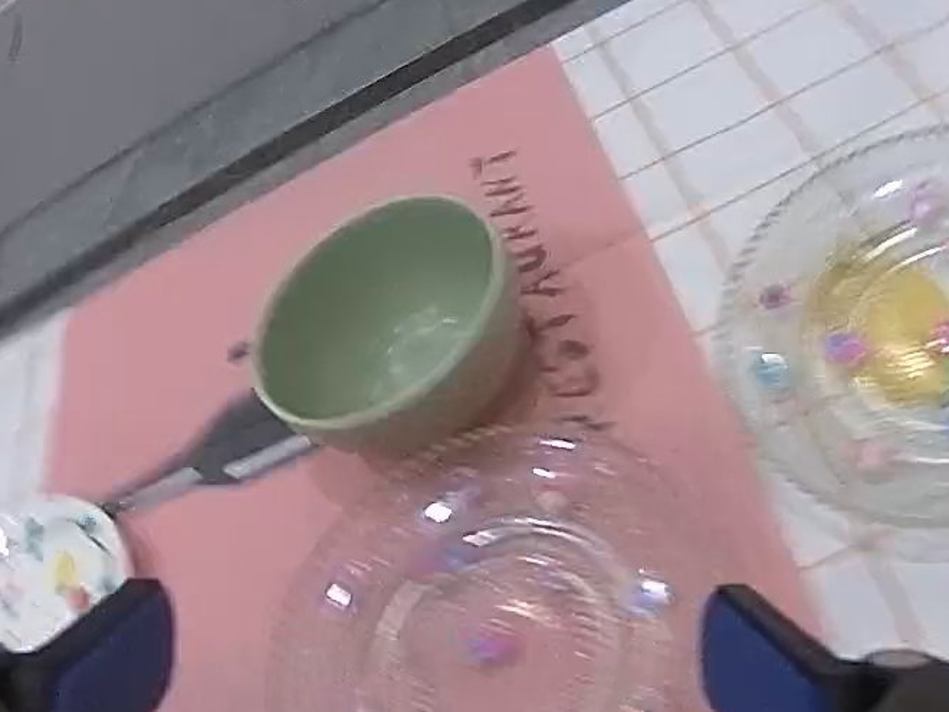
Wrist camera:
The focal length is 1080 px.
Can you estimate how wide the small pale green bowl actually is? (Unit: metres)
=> 0.095 m, roughly.
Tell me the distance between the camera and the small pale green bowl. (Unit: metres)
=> I'd say 0.395 m.
